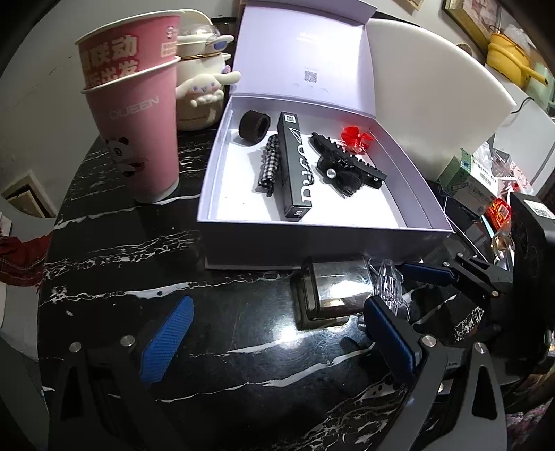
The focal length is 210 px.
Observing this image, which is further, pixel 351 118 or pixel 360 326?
pixel 351 118

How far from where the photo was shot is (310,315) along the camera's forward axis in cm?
13.2

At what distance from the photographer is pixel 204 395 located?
0.11m

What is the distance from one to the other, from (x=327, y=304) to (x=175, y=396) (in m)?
0.12

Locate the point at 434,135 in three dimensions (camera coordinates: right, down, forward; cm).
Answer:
(25.8, -16.1, 24.7)

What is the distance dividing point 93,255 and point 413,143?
17.84 inches

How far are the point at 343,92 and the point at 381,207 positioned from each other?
186mm

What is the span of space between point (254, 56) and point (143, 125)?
217mm

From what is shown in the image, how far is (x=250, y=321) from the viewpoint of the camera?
14.6 cm

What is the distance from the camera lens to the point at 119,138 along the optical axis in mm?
118

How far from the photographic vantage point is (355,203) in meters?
0.23

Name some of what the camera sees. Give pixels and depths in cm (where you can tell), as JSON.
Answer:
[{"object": "clear clip", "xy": [390, 286]}, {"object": "black ring", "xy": [254, 126]}, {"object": "dark case", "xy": [333, 288], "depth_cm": 13.3}]

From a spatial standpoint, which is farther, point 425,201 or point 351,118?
point 351,118

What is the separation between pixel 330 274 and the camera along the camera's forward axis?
0.14 metres

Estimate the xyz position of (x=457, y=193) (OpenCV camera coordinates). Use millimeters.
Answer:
(315, -72, 267)

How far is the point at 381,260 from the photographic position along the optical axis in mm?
179

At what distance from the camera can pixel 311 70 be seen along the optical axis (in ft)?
0.80

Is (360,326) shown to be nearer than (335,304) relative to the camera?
No
